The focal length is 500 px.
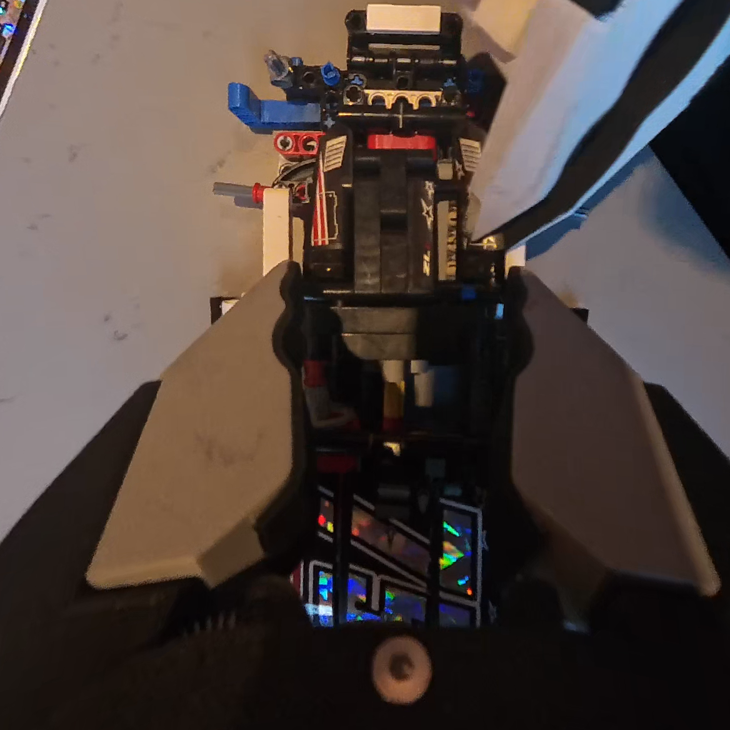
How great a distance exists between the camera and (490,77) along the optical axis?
16.1cm

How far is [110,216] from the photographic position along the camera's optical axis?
8.00 inches

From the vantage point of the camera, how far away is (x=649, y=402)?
8.4 cm

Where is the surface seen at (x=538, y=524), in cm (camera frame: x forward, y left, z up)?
(6.8, -2.4, -2.1)

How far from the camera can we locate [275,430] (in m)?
0.085

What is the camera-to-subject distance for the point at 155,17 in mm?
187

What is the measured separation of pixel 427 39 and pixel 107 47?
12.5cm

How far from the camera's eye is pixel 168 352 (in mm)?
211

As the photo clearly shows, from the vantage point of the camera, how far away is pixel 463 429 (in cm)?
14.8

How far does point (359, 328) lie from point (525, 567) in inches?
3.46

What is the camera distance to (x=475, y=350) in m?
0.146

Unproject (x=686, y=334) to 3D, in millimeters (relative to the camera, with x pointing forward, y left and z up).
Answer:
(186, -128, 13)

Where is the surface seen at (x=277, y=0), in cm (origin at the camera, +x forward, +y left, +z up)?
(18.1, 3.2, 13.9)

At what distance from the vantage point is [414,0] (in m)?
0.175
